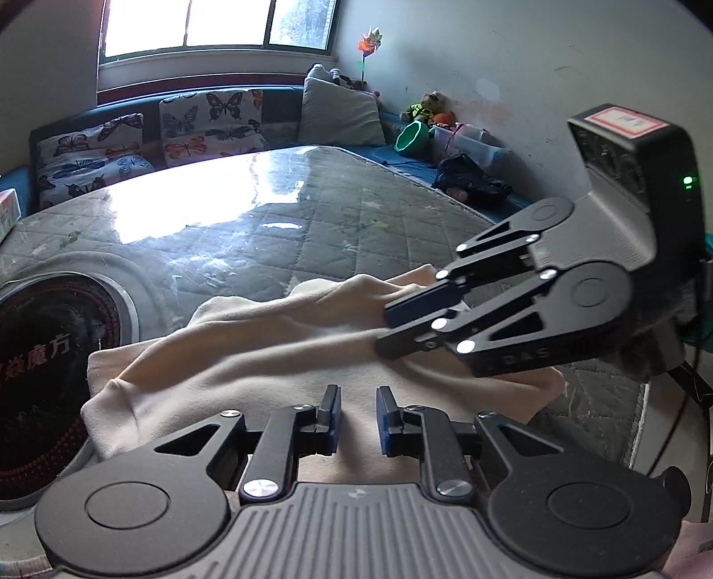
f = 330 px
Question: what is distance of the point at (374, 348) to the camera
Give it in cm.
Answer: 19.4 cm

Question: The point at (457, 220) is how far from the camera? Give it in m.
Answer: 0.441 m

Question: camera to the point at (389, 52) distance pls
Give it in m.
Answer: 2.007 m

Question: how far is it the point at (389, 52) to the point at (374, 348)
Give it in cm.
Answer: 277.5 cm

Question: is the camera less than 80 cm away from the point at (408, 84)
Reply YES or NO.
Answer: NO

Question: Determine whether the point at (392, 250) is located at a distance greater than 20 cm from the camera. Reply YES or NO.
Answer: YES

